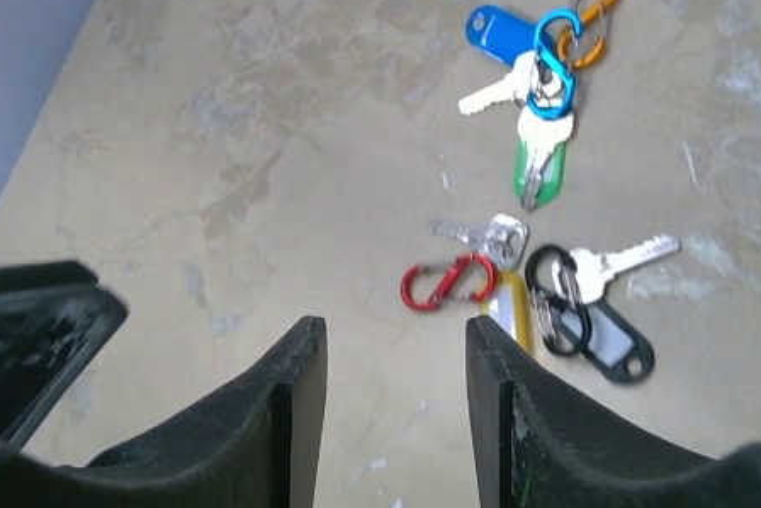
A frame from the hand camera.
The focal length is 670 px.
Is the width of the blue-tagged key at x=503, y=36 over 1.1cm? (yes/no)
yes

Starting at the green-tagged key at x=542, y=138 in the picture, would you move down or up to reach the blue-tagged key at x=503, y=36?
up

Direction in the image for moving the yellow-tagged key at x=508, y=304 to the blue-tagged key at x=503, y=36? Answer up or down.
up

